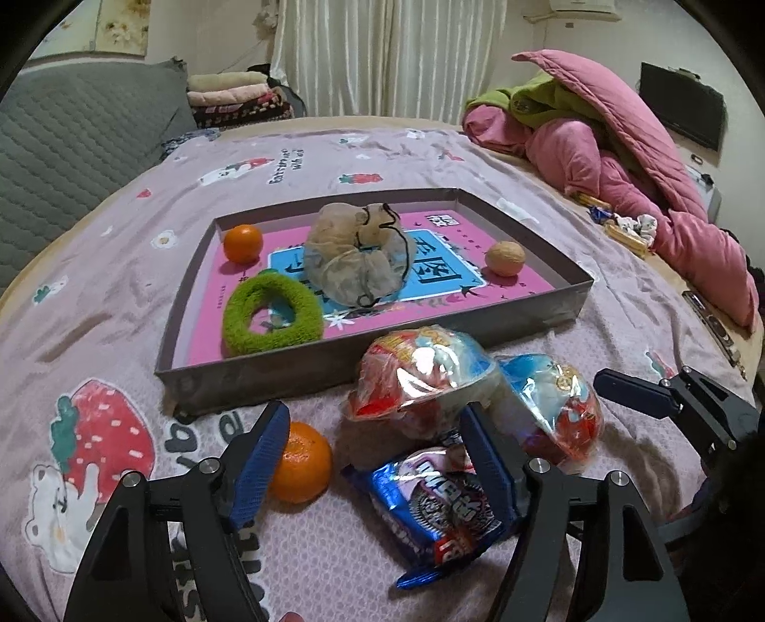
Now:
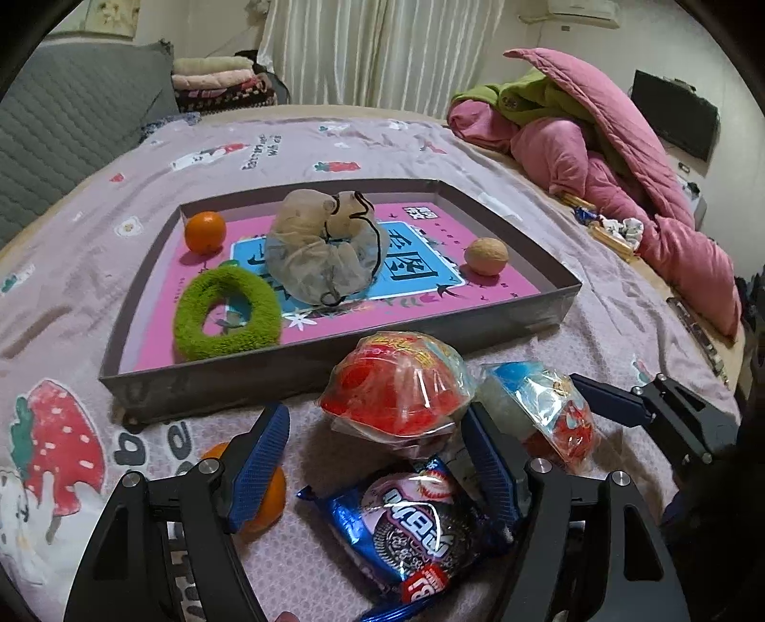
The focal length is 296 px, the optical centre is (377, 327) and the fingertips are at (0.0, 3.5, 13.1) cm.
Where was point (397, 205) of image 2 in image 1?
[420, 213]
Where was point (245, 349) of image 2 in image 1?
[293, 344]
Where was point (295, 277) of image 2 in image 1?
[333, 282]
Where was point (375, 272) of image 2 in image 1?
[404, 276]
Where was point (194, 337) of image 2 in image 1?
[246, 335]
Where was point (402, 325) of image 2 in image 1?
[429, 322]
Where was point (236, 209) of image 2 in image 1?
[270, 221]
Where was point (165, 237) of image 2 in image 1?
[204, 249]
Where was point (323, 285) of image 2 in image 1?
[359, 289]
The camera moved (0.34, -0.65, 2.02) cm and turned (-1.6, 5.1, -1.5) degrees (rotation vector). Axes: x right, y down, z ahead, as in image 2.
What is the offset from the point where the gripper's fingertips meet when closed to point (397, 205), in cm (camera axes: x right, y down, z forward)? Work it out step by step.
Match in image 1: (420, 213)
Lens distortion: small
Corrected for the turn = (420, 213) rotated by (1.6, -5.1, 1.5) degrees = (397, 205)
Parallax in x = 397 - 397 = 0 px, too small to triangulate
Estimated depth ≈ 31.8 cm
Right of the camera ≈ 2.2 cm
Down from the camera ≈ -14.1 cm
From the fingertips = (right, down, depth) - fingertips = (2.2, -14.1, 31.8) - (0.0, 3.5, 13.1) = (2.2, -17.6, 18.7) cm
Between the fingers? no
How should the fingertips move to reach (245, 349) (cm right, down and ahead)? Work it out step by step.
Match in image 1: (293, 344)
Lens distortion: too large to triangulate
Estimated depth ≈ 12.7 cm
Right of the camera ≈ -6.1 cm
Down from the camera ≈ 1.0 cm
From the fingertips = (right, down, depth) - fingertips = (-6.1, 1.0, 12.7) - (0.0, 3.5, 13.1) = (-6.1, -2.5, -0.4) cm
Between the fingers? no
